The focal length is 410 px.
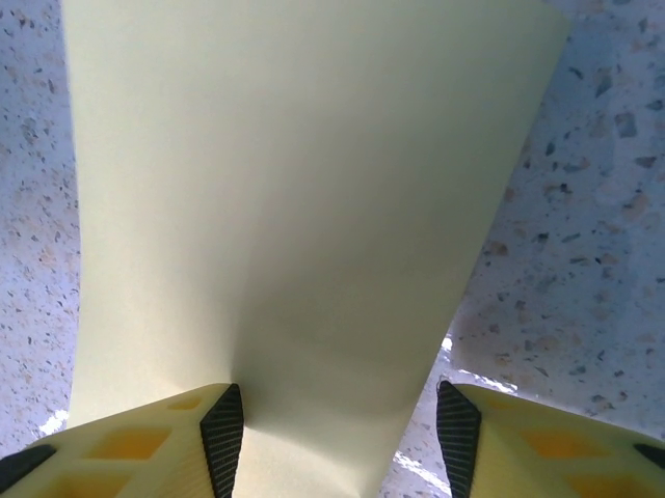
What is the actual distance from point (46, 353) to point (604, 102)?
0.21m

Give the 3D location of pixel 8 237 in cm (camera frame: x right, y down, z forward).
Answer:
(-12.7, -0.6, 15.7)

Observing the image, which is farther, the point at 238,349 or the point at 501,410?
the point at 238,349

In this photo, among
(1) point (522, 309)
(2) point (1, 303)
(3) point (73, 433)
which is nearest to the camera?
(3) point (73, 433)

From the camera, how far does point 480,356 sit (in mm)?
99

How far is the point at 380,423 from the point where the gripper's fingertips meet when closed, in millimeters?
19

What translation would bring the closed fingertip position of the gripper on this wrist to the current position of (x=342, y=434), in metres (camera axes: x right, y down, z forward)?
(0.001, 0.014, 0.015)

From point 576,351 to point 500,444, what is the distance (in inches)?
1.58

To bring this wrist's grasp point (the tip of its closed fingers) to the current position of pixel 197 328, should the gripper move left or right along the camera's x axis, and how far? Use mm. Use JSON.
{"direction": "left", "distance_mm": 36}

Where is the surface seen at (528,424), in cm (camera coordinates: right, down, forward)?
(3.4, 3.0, 7.0)

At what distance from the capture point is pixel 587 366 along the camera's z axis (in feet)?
0.30

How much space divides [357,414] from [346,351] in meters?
0.02

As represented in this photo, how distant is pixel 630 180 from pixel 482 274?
3.3 centimetres

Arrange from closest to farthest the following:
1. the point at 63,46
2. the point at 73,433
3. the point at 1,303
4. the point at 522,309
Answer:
the point at 73,433
the point at 522,309
the point at 63,46
the point at 1,303

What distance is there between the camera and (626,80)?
2.84 inches

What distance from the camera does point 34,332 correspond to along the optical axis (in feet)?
0.56

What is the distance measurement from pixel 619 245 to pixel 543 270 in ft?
0.05

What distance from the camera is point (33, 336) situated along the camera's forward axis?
174 mm

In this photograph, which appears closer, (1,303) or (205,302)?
(205,302)

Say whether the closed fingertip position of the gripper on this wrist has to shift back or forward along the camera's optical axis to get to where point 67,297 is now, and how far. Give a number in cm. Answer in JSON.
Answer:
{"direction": "forward", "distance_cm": 6.2}

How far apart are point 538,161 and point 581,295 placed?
0.03 meters

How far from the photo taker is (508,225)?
0.09 m

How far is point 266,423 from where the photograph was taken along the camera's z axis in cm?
11.2

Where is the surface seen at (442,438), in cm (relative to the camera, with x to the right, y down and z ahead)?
(2.4, 4.2, 9.1)

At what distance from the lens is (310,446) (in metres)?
0.11

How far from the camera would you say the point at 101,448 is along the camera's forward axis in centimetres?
6.4
